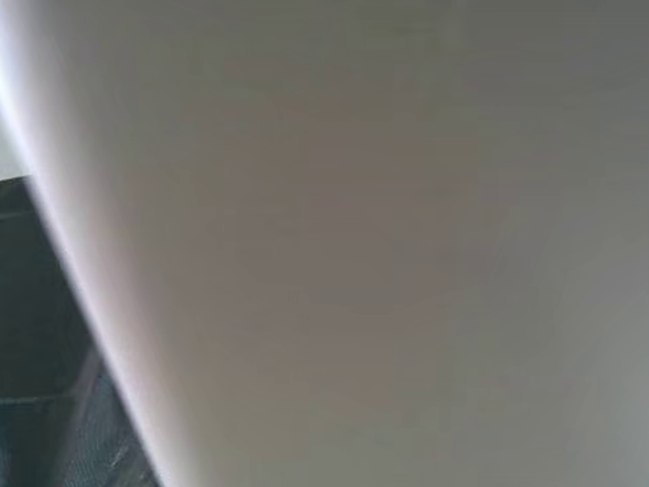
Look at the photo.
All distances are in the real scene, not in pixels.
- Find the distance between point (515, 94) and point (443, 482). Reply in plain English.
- The segment joining point (515, 94) and point (443, 482) has a length of 4.4 cm.
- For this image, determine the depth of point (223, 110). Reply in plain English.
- Point (223, 110) appears at a camera distance of 4.0 cm.
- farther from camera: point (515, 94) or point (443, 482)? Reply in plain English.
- Ranking point (515, 94) and point (443, 482) by depth, the farther comes out as point (443, 482).
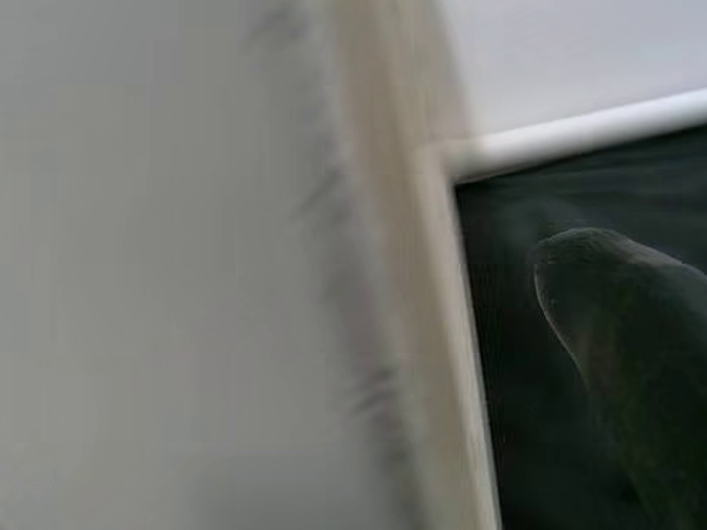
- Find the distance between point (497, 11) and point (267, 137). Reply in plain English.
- The segment joining point (497, 11) and point (267, 137) has a length of 47.6 cm.
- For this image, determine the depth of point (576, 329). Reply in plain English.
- Point (576, 329) appears at a camera distance of 9.0 cm.
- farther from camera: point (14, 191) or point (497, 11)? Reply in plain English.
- Ranking point (14, 191) and point (497, 11) by depth, the farther comes out as point (497, 11).
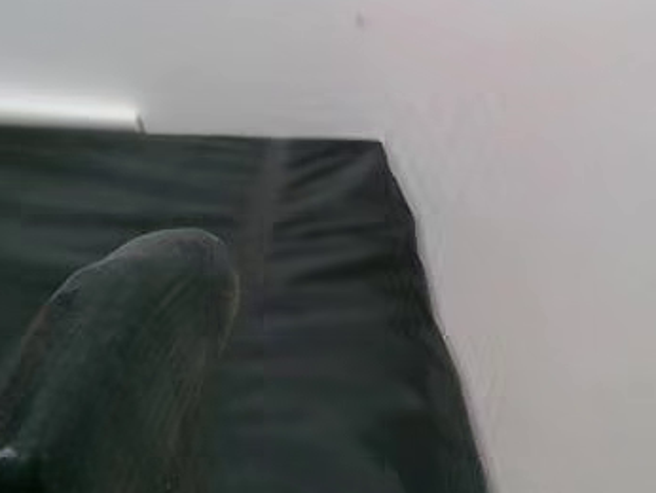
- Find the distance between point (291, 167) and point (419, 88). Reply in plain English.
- The segment joining point (291, 167) and point (419, 88) has a length of 15.7 cm.
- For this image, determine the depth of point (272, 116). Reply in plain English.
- Point (272, 116) appears at a camera distance of 76.3 cm.
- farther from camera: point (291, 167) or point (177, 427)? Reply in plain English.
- Ranking point (291, 167) and point (177, 427) by depth, the farther comes out as point (291, 167).
